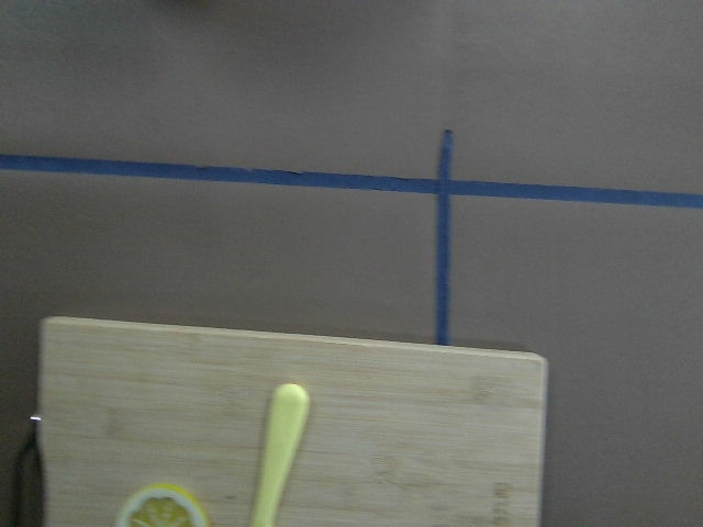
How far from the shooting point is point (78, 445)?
330 millimetres

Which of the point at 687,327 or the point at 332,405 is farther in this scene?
the point at 687,327

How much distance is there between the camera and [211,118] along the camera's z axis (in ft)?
1.138

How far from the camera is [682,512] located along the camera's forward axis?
0.365 m

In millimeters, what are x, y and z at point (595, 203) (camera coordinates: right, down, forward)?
(171, -44, 359)

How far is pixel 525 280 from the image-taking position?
35.8 centimetres

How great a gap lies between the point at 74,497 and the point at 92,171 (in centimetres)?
21.5

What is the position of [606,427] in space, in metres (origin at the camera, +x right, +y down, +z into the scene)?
(0.181, 0.115, 0.362)

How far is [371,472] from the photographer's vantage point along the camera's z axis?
0.339 meters

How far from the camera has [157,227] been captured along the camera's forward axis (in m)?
0.347

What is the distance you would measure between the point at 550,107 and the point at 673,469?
0.273 meters

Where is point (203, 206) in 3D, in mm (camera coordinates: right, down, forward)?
(-101, -41, 348)

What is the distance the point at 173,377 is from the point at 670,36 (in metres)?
0.415

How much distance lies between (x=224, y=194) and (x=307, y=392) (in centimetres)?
14.4

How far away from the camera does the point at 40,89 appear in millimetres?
341

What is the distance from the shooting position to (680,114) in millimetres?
360

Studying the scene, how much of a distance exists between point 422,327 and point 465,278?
1.79 inches

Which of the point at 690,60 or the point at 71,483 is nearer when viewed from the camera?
the point at 71,483

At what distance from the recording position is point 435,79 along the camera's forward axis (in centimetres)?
35.2

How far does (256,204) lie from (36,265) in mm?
153

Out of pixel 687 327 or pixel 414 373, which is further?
pixel 687 327
